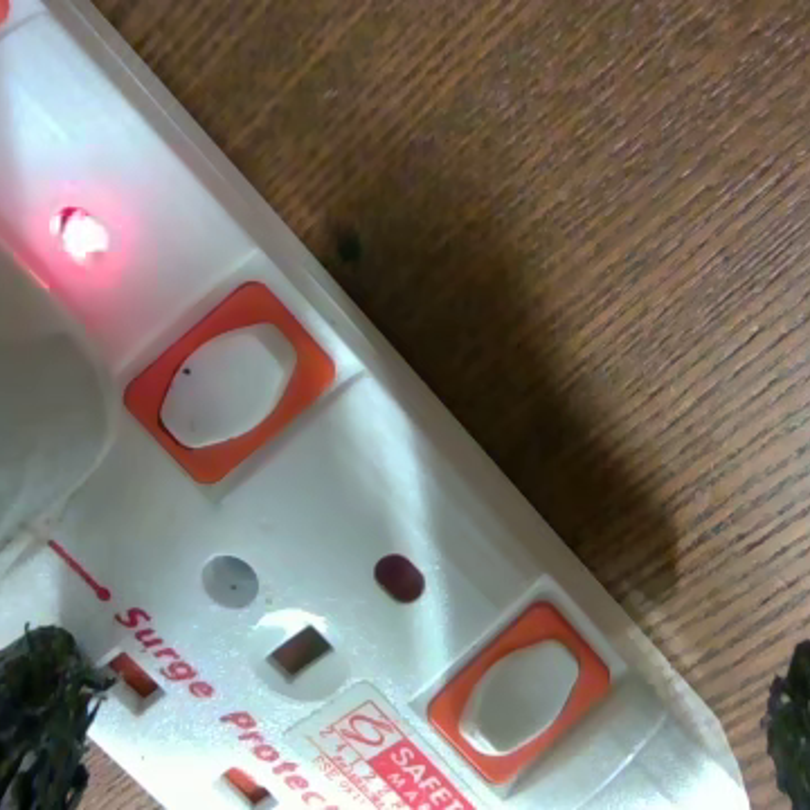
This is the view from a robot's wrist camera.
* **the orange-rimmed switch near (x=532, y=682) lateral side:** right
